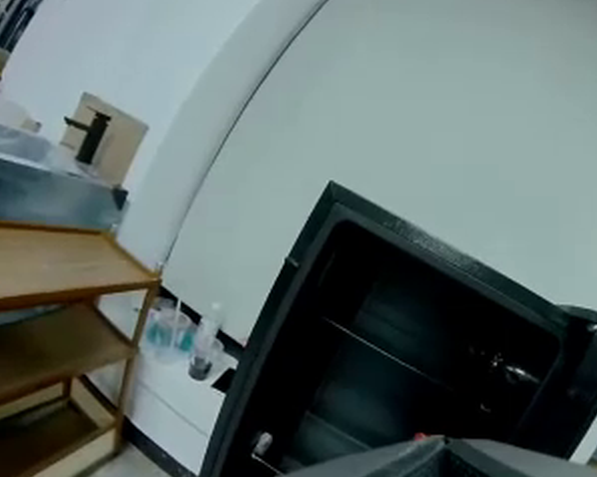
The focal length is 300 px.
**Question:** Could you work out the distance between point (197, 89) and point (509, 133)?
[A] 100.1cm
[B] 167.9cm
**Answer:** [A] 100.1cm

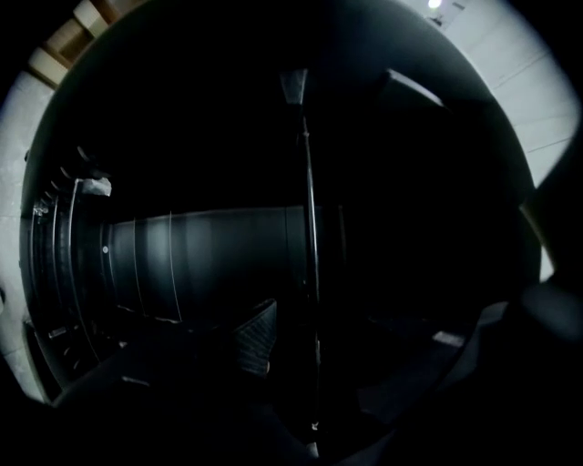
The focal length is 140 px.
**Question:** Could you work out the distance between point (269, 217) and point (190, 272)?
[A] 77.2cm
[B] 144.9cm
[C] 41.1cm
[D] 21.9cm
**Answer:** [D] 21.9cm

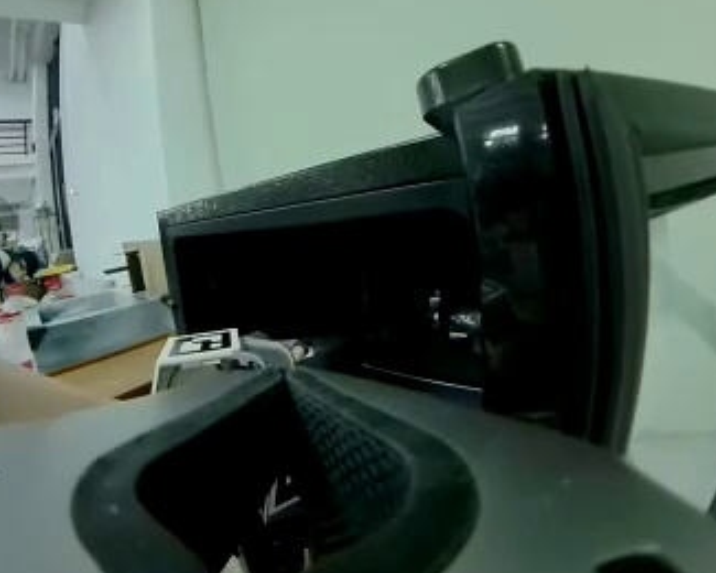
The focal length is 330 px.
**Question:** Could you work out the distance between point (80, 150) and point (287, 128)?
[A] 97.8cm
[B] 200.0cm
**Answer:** [B] 200.0cm

